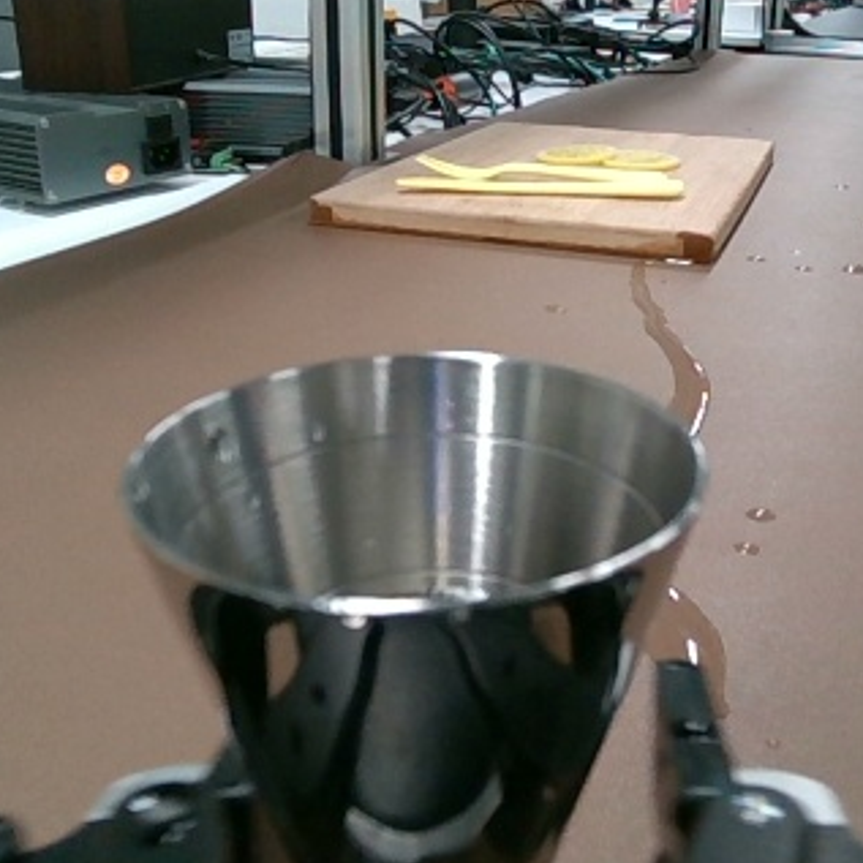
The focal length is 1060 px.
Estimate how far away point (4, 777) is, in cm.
20.4
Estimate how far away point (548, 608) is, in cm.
8.8
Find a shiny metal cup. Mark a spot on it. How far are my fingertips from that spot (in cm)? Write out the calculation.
Where the fingertips would meet: at (490, 712), depth ≈ 16.4 cm
Shiny metal cup: at (417, 554), depth ≈ 12.6 cm
Ahead = object depth − fingertip depth = 12.6 − 16.4 = -3.8 cm
Right of the fingertips ≈ -0.6 cm
Down from the fingertips ≈ -3.4 cm
Straight-line distance = √(ahead² + right² + down²) = √((-3.8)² + (-0.6)² + (-3.4)²) = 5.1 cm
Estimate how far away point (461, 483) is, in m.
0.12
